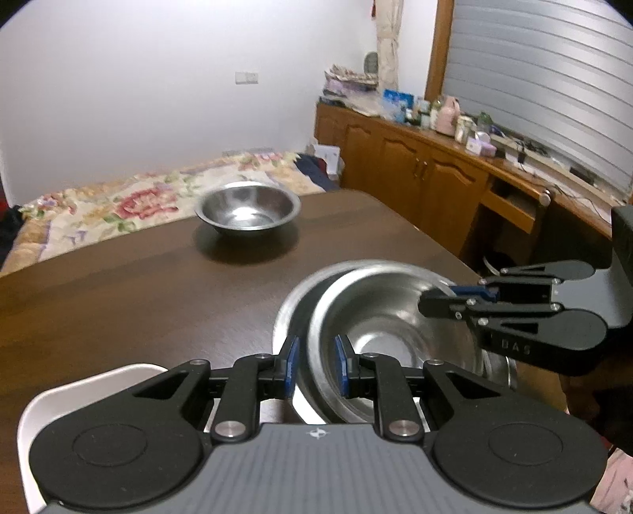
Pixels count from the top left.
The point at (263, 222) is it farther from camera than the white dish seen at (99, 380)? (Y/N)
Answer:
Y.
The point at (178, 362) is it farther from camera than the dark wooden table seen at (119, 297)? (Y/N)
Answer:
N.
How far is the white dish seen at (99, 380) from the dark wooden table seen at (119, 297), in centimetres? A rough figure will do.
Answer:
12
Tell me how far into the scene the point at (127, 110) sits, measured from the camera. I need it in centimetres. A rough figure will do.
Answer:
136
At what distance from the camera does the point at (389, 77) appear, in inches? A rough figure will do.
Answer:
67
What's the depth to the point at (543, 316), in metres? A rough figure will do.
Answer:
0.14
